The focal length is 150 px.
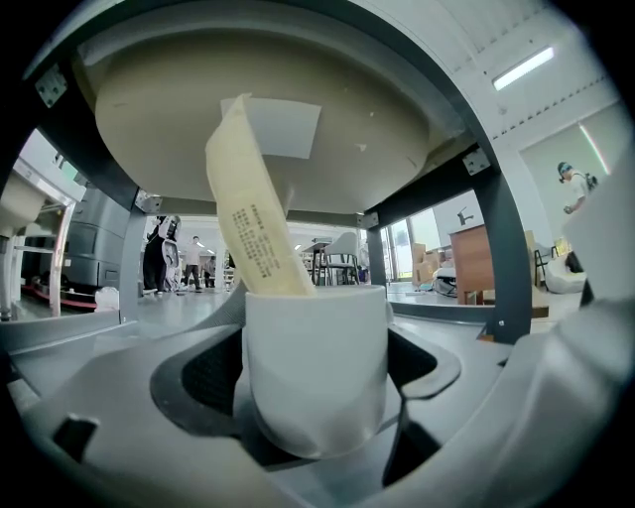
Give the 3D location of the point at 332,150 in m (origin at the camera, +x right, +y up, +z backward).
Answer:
(0.018, 0.115, -0.146)

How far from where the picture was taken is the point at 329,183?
197 mm

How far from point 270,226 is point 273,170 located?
0.107m

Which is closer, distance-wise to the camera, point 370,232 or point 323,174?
point 323,174

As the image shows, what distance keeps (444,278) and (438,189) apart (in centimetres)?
137.1

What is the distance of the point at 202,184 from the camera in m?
0.172

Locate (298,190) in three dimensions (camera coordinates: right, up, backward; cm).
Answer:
(-2.6, 8.8, -20.1)

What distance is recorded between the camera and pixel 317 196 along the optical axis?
0.745ft

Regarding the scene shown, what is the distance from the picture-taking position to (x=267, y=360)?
0.234ft

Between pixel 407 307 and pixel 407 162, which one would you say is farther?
pixel 407 307

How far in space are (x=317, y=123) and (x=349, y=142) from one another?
44 mm

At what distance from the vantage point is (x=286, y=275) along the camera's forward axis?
0.079 m

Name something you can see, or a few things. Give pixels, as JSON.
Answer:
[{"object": "stick", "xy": [253, 208]}, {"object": "cup", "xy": [315, 361]}]

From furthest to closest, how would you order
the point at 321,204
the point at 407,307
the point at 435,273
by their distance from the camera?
the point at 435,273
the point at 407,307
the point at 321,204

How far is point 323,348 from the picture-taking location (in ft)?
0.219

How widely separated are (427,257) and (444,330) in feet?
12.211

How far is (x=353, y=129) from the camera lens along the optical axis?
124mm

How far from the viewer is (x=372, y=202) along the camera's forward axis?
0.277 m
